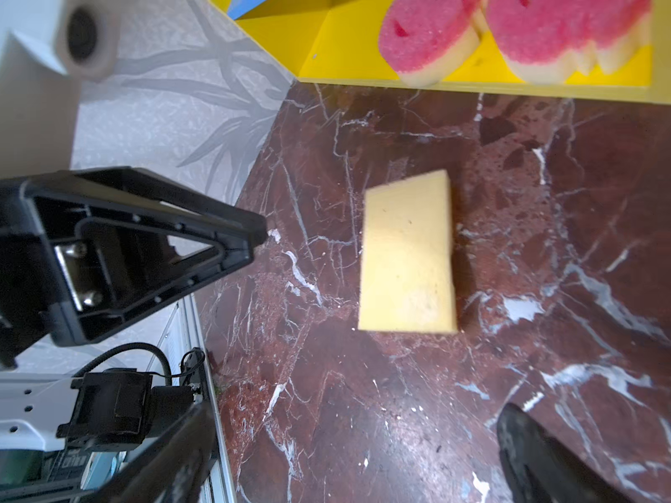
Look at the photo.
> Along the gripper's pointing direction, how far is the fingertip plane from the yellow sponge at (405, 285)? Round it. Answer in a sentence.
The forward distance from the fingertips along the tool axis to the yellow sponge is 12 cm.
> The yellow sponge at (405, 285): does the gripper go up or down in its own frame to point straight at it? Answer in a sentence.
For pointing at the yellow sponge at (405, 285), the required vertical shift in the tool frame is down.
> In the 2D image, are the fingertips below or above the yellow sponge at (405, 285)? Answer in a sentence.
In the 2D image, the fingertips are below the yellow sponge at (405, 285).
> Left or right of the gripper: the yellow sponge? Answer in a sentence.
The side of the gripper that the yellow sponge is on is the right.
